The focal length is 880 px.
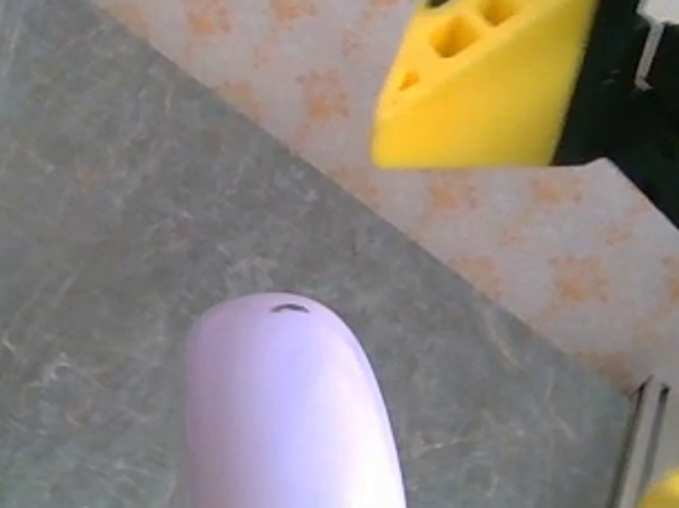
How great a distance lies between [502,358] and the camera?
0.70 meters

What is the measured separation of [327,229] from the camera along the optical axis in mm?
719

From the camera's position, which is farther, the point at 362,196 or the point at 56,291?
the point at 362,196

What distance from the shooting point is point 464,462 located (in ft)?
1.95

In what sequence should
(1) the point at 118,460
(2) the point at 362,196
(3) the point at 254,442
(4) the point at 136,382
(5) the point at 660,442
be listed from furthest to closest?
(2) the point at 362,196
(5) the point at 660,442
(4) the point at 136,382
(1) the point at 118,460
(3) the point at 254,442

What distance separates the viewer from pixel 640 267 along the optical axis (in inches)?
29.54

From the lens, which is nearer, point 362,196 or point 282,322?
point 282,322

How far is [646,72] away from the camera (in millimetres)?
233

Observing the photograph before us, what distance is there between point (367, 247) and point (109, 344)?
268mm

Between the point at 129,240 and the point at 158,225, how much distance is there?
0.105ft

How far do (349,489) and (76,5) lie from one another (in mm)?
794

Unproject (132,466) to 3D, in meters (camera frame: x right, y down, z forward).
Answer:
(-0.112, 0.115, 0.466)

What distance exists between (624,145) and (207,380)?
18.4cm

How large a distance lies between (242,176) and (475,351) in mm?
234

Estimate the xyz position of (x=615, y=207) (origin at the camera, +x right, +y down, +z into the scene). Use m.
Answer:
(0.230, -0.039, 0.740)

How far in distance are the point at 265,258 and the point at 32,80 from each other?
23.4 cm

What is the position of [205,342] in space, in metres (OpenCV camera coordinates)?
(-0.013, 0.009, 0.087)

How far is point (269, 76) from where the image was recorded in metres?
0.82

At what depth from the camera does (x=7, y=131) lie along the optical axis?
61.8cm

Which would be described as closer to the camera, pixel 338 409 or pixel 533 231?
pixel 338 409

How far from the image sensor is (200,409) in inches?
3.20

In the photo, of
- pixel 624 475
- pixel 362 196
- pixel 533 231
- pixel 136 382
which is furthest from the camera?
pixel 362 196

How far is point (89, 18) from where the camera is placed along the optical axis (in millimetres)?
784
